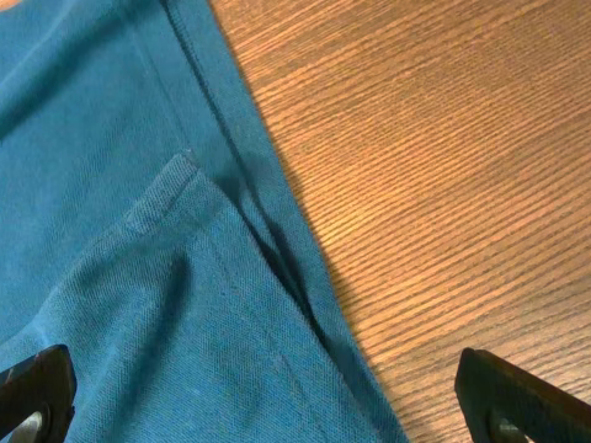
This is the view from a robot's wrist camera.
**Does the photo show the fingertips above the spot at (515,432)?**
yes

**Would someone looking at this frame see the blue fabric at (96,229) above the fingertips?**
yes

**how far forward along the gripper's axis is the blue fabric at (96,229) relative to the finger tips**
about 10.6 centimeters

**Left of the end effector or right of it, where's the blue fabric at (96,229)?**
left

